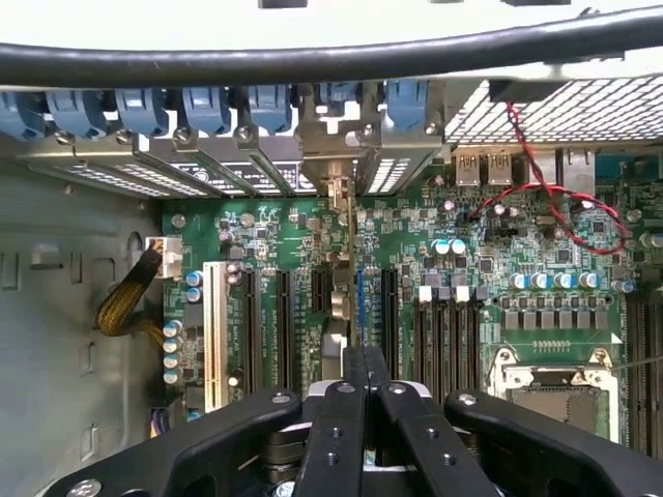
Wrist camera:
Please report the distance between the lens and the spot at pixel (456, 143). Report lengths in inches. It's roughly 8.0 in from the lens.
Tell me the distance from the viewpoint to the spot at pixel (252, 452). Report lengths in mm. Approximately 98 mm.
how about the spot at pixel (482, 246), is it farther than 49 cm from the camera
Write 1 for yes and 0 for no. 0
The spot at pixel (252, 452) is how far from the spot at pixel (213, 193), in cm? My estimate is 15.9 cm.
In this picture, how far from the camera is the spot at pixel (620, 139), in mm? I'd say 199 mm.
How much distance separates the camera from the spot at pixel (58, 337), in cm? Roughly 16.8 cm.
